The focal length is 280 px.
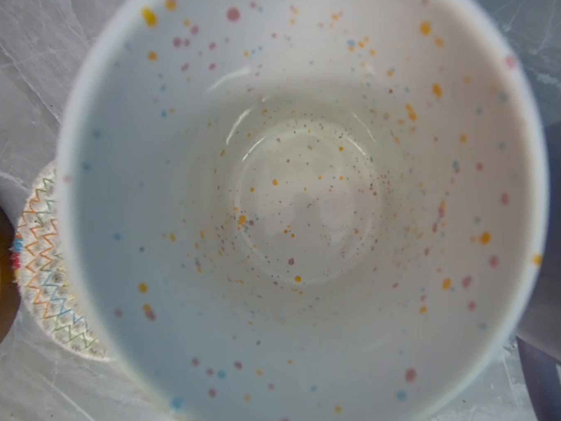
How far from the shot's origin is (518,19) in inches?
5.39

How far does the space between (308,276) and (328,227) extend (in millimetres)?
24

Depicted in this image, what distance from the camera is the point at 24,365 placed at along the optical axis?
16.8cm

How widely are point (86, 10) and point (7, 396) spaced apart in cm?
20.2

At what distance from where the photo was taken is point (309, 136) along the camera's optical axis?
13.1 cm

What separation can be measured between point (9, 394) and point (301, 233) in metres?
0.18

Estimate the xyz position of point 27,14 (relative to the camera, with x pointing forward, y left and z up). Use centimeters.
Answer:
(16.6, 13.7, 10.0)

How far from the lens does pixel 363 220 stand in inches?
5.13

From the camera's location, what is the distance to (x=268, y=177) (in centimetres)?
13.5

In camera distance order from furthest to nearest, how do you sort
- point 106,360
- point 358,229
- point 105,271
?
point 106,360 → point 358,229 → point 105,271

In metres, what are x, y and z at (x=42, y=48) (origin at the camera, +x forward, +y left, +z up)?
(0.166, 0.128, 0.083)

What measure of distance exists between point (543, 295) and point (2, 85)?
25.7cm

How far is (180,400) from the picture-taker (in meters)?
0.05

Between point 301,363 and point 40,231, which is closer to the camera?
point 301,363

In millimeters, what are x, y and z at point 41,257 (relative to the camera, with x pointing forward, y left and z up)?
(160, 124, -23)

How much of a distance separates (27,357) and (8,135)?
4.49 inches

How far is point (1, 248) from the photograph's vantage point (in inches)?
6.24

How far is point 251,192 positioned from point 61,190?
8.5 cm

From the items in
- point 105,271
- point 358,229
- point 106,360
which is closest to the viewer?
point 105,271

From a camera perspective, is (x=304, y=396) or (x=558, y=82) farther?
(x=558, y=82)

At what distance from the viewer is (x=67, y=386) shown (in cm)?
16.6

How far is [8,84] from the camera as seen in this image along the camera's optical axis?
168mm

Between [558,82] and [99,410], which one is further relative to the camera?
[99,410]
